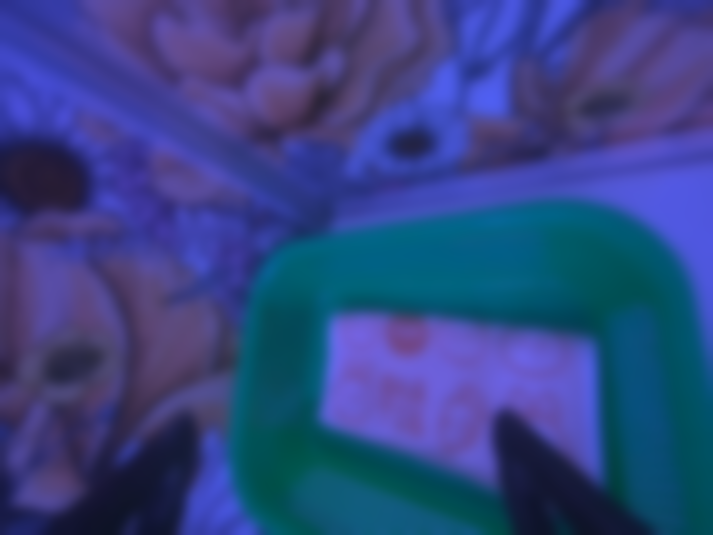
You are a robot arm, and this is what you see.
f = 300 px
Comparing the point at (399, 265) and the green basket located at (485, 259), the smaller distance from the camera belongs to the green basket located at (485, 259).
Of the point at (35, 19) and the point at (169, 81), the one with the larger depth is the point at (169, 81).
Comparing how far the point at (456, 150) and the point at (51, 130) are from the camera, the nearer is the point at (51, 130).
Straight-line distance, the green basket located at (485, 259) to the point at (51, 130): 382 millimetres.
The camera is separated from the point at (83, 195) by 251 millimetres.
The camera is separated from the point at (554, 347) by 251 millimetres.
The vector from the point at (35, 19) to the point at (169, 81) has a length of 90 millimetres.
